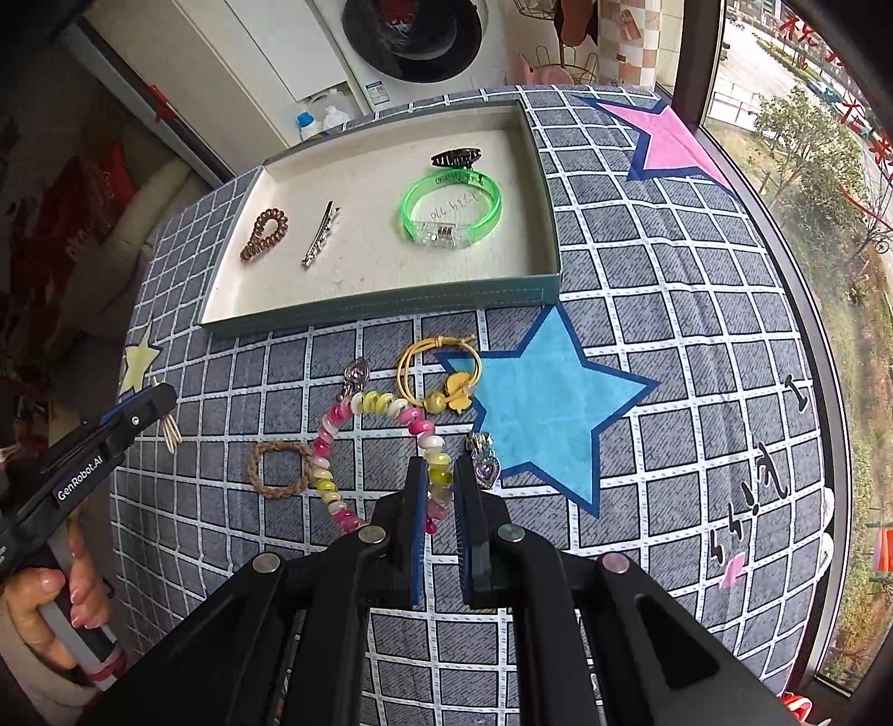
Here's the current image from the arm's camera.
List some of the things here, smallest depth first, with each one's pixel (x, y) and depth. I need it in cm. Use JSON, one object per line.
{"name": "colorful beaded necklace", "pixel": [440, 475], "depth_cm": 13.5}
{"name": "silver hair clip", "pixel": [486, 467], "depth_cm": 19.0}
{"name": "yellow bracelet", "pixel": [460, 387], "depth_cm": 20.4}
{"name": "brown coil hair tie", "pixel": [295, 487], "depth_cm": 21.3}
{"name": "green plastic bracelet", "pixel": [449, 235], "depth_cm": 22.3}
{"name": "black hair claw clip", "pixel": [465, 158], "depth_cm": 23.9}
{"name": "silver hair clip", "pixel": [325, 229], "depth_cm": 26.5}
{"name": "brown coil hair tie", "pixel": [256, 244], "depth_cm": 27.8}
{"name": "blue-capped white bottle", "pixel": [308, 127], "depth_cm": 97.7}

